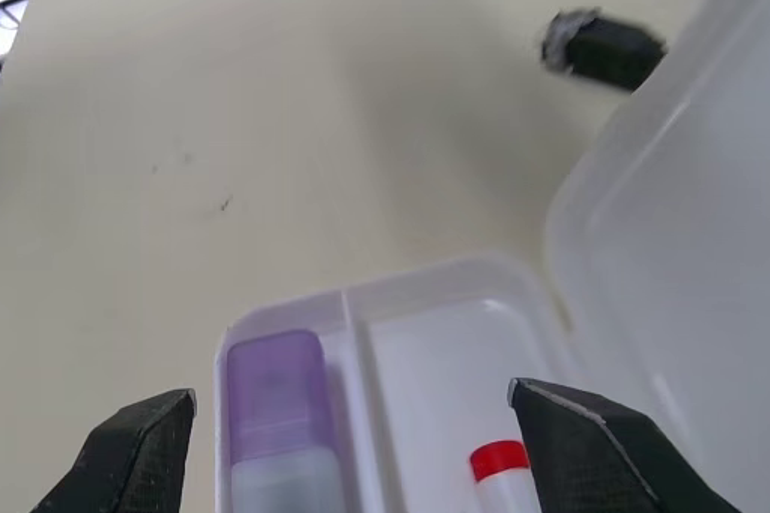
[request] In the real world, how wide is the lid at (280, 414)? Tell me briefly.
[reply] Approximately 2.7 cm.
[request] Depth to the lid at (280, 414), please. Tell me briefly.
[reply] Its depth is about 14.9 cm.
